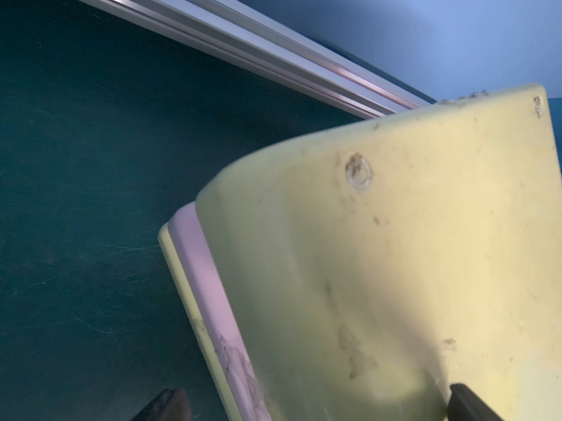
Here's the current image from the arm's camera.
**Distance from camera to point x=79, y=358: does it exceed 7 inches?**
Yes.

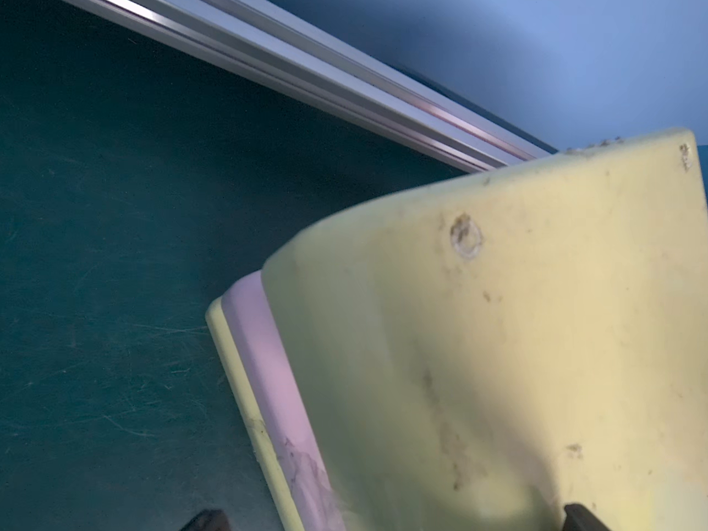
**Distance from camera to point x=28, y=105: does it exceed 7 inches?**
Yes.

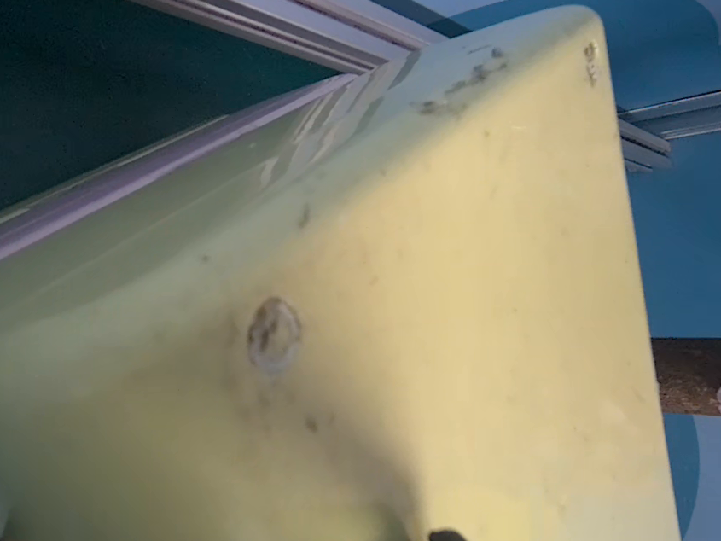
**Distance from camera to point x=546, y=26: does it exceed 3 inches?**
Yes.

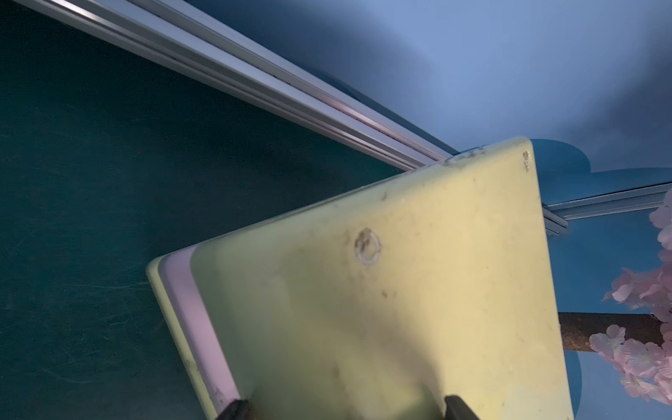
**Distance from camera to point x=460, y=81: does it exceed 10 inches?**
Yes.

